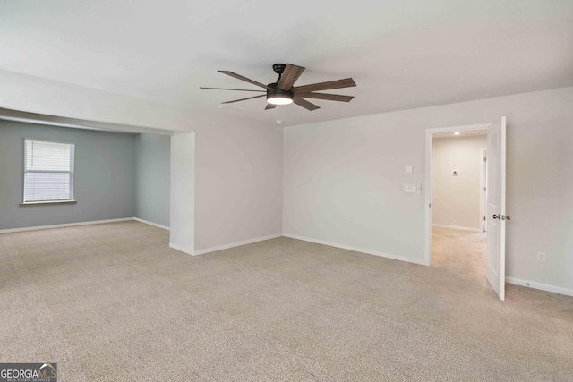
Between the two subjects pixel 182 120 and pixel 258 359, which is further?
pixel 182 120

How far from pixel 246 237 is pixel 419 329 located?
378 centimetres

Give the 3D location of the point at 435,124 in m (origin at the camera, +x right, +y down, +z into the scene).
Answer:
(2.26, -1.01, 4.34)

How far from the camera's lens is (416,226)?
4551 mm

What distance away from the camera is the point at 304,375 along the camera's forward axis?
77.3 inches

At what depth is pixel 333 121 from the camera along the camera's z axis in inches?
217

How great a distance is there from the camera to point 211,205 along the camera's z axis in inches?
203

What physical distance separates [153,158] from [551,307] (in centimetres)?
802

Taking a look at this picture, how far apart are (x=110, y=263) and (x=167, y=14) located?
151 inches

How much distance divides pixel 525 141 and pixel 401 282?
2388mm

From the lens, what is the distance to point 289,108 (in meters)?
4.60

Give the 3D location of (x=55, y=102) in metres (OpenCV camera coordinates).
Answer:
(-2.77, -1.06, 3.42)

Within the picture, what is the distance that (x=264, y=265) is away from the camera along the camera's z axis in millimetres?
4363

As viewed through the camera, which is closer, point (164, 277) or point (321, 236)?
point (164, 277)

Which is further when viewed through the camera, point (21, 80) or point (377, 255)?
point (377, 255)

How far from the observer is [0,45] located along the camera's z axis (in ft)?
8.11

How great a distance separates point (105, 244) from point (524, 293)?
6652mm

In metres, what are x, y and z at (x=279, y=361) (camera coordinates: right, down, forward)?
(-0.05, 1.26, 2.11)

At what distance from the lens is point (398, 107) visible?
4.48m

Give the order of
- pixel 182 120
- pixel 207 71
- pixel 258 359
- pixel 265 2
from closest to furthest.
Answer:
1. pixel 265 2
2. pixel 258 359
3. pixel 207 71
4. pixel 182 120

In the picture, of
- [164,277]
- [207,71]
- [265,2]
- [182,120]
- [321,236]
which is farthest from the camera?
[321,236]

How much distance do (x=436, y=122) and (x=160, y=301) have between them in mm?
4444

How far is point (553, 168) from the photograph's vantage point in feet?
11.4
